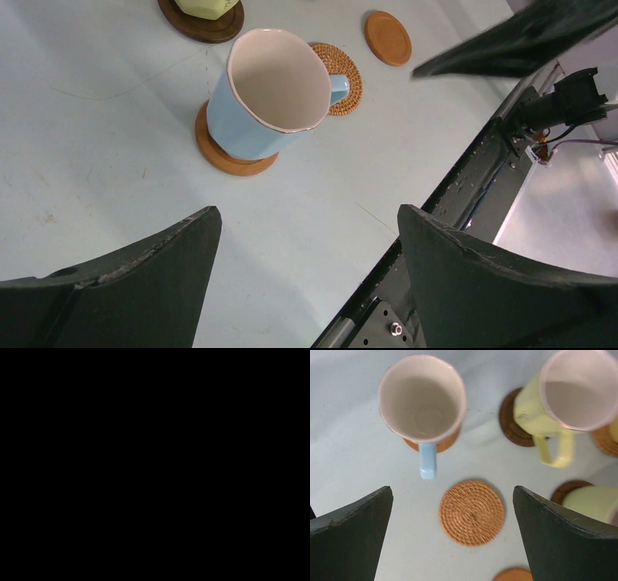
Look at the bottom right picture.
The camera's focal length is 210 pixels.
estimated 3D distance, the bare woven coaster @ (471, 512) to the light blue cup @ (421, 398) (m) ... 0.176
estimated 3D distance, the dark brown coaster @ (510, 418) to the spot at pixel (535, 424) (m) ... 0.077
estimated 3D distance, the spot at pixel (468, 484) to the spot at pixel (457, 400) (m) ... 0.140
